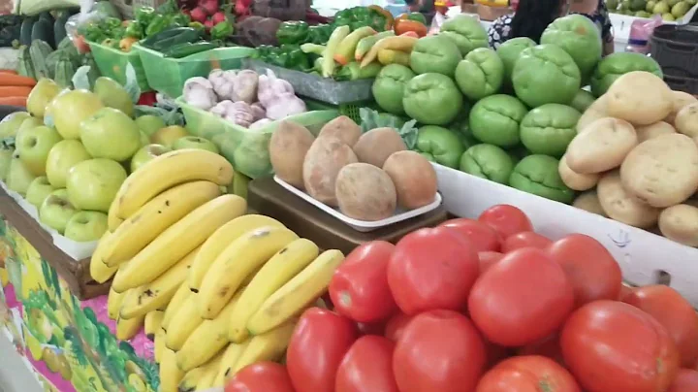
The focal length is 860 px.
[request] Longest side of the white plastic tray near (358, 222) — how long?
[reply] about 0.20 metres
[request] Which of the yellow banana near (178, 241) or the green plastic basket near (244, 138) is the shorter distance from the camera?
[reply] the yellow banana
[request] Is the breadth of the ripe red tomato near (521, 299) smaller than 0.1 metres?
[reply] yes
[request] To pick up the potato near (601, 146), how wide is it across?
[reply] about 0.06 metres
